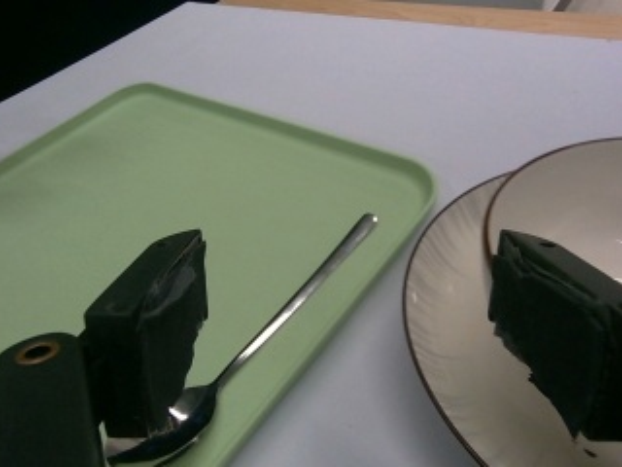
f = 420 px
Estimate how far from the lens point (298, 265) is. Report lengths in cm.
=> Looks like 25.6 cm.
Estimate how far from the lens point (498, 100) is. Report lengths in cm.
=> Looks like 33.4 cm.
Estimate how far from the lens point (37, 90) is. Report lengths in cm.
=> Looks like 53.9 cm.
